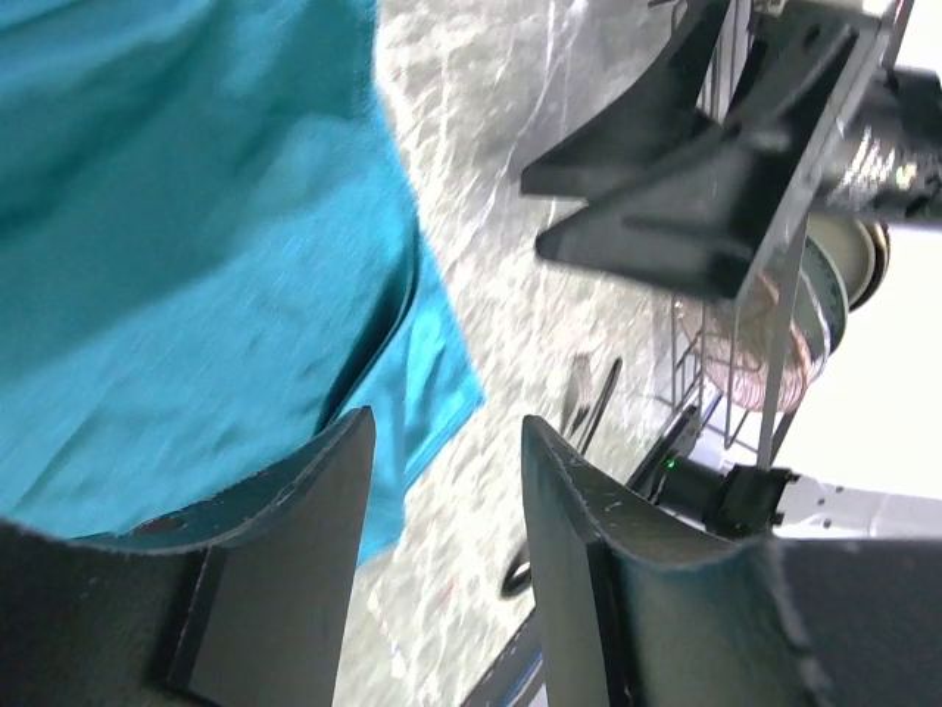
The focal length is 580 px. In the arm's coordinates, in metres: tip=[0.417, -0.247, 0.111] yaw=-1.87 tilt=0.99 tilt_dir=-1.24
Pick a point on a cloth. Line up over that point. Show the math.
Cloth: at (221, 283)
Spot straight below the gripper: (248, 344)
Gap right in the picture ≈ -0.006 m
Gap up in the picture ≈ 0.024 m
Picture right, in the arm's axes = (cos(yaw), sin(yaw)) = (cos(-1.87), sin(-1.87)) = (-0.295, -0.956)
Picture up, in the arm's axes = (-sin(yaw), cos(yaw)) = (0.956, -0.295)
Move = gap right · picture right + gap up · picture up = -0.006 · (-0.295, -0.956) + 0.024 · (0.956, -0.295) = (0.025, -0.001) m
Goal = tip + move = (0.417, -0.247) + (0.025, -0.001) = (0.442, -0.248) m
Distance to move = √(0.025² + (-0.001)²) = 0.025 m
Lined up before moving (within 0.02 m)? 0.025 ≥ 0.02, so no
